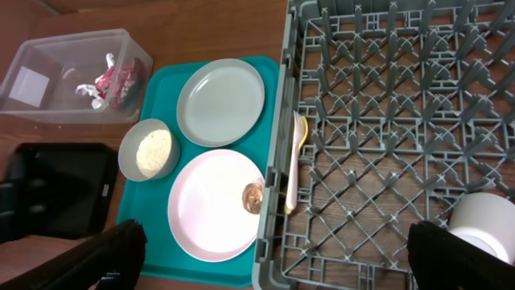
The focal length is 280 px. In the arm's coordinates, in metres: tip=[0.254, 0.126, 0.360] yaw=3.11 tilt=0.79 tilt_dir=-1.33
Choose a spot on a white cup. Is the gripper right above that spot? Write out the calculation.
White cup: pixel (487, 225)
Where the gripper would land: (337, 229)
Offset right in the image ≈ 0.158 m
Offset up in the image ≈ 0.006 m
Image right, in the arm's axes = (cos(yaw), sin(yaw)) = (cos(3.11), sin(3.11)) = (-1.000, 0.032)
Image up, in the arm's axes = (-sin(yaw), cos(yaw)) = (-0.032, -1.000)
Move = offset right × image right + offset up × image up = 0.158 × (-1.000, 0.032) + 0.006 × (-0.032, -1.000) = (-0.158, -0.001) m
Target = tip + move = (0.254, 0.126) + (-0.158, -0.001) = (0.096, 0.125) m
Distance to move = √((-0.158)² + (-0.001)²) = 0.158 m
Lined up (within 0.02 m)? 0.158 ≥ 0.02, so no
